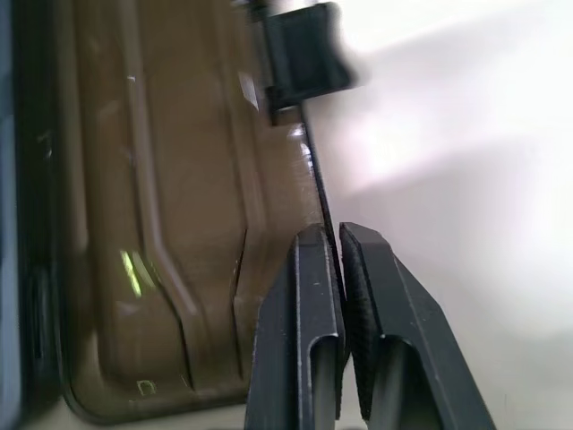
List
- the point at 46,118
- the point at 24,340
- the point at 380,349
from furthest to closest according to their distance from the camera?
the point at 46,118 → the point at 24,340 → the point at 380,349

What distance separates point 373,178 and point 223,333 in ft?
0.20

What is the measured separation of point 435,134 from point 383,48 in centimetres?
3.3

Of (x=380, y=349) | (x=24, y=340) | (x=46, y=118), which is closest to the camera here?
(x=380, y=349)

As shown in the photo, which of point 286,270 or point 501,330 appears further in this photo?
point 501,330

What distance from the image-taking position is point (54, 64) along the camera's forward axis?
11.5cm

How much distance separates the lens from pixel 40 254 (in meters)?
0.10

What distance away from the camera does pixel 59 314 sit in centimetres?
9.5

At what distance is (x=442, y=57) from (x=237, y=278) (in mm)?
97

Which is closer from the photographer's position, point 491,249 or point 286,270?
point 286,270

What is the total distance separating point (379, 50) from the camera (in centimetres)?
11.5

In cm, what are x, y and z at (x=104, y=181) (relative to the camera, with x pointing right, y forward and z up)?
(-5.7, 11.0, 1.0)

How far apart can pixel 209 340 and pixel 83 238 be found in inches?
1.93

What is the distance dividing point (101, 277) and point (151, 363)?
0.03m

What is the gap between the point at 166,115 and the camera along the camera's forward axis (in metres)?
0.11

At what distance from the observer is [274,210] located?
0.341 feet

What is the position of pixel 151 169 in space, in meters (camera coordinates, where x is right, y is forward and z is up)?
(-0.042, 0.110, 0.014)

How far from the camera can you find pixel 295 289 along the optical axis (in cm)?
6.9

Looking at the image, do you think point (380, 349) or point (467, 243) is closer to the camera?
point (380, 349)

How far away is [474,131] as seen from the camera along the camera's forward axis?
0.11 metres

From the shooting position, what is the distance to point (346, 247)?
0.09 m

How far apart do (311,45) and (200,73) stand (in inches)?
1.48

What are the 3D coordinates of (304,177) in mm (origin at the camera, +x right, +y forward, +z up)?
(6, 105, 11)
